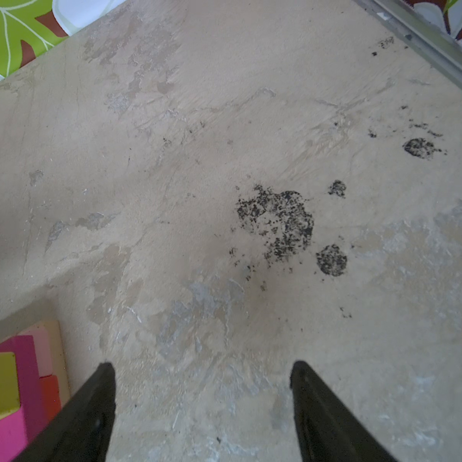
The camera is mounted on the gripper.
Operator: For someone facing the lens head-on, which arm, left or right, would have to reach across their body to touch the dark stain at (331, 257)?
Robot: Right
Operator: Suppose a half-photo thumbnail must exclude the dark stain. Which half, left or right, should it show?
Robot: Left
